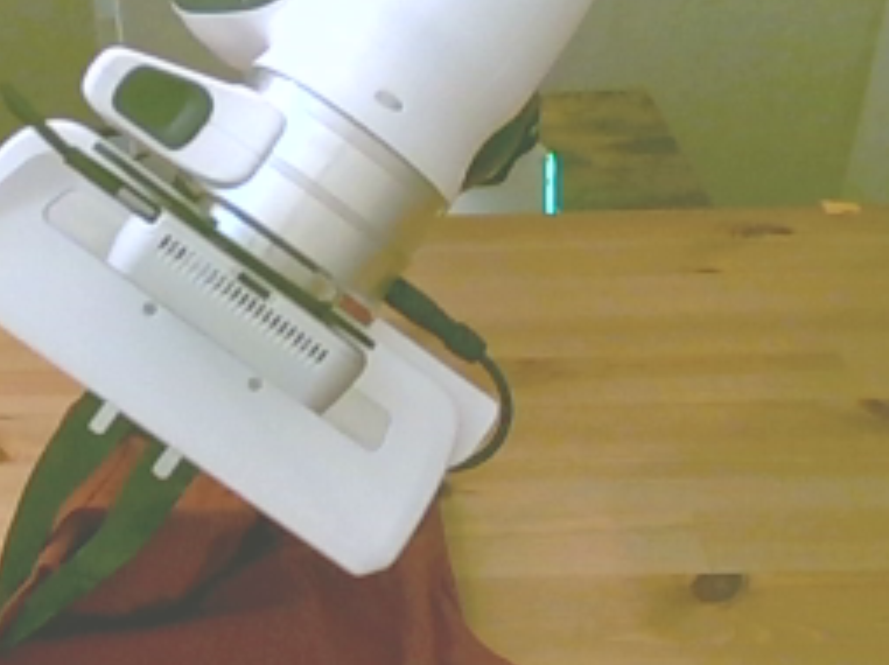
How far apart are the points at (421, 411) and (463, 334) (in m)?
0.04
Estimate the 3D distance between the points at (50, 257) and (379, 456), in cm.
13.6
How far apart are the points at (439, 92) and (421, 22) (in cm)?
2.4
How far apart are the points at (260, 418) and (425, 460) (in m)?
0.06
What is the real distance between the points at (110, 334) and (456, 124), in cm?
14.1
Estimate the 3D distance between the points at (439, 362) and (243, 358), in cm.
7.1
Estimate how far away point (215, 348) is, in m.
0.48
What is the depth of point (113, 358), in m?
0.48
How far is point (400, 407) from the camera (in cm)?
49.0
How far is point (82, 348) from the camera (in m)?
0.48
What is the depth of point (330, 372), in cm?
49.0
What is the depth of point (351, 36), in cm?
46.6
